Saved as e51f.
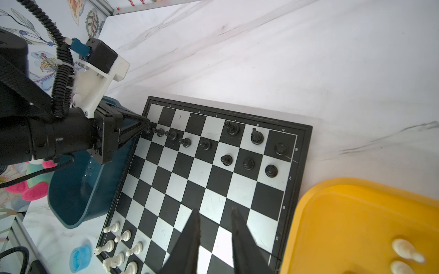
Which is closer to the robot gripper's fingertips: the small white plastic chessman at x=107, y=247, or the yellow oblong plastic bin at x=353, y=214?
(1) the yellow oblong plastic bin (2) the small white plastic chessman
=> (1)
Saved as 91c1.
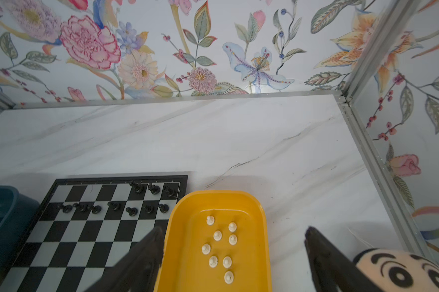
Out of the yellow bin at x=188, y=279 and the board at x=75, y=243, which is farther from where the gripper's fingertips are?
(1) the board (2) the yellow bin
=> (1)
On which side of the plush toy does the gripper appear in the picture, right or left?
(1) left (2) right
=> (1)
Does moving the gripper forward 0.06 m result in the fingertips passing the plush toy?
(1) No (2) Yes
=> (2)
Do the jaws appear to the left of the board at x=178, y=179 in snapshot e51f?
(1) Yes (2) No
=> (2)
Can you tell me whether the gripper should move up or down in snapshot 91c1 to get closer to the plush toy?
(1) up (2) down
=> (2)
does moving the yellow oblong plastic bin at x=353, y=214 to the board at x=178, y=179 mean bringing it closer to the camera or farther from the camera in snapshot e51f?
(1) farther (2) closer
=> (1)
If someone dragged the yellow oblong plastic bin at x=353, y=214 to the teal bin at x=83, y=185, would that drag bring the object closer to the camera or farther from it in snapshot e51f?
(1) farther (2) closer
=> (1)
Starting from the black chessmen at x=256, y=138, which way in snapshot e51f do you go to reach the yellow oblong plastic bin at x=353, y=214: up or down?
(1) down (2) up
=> (1)
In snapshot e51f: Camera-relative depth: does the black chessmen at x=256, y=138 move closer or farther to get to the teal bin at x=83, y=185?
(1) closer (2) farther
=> (2)
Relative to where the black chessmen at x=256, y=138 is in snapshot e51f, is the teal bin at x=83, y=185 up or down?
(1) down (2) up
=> (1)
